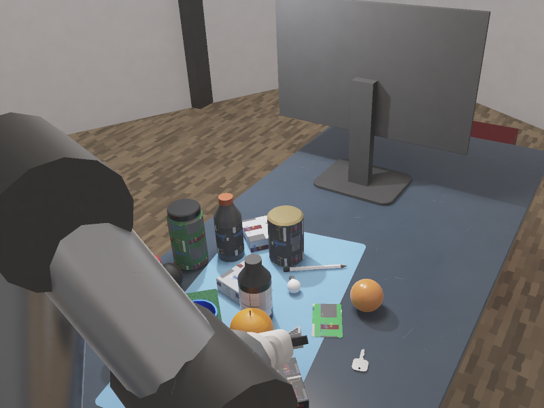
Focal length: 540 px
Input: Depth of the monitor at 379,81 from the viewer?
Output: 125.1cm.
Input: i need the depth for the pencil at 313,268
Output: 110.7cm.
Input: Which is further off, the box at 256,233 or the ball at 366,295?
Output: The box.
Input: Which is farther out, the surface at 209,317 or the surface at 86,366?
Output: The surface at 86,366.
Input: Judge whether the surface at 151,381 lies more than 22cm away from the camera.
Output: Yes.
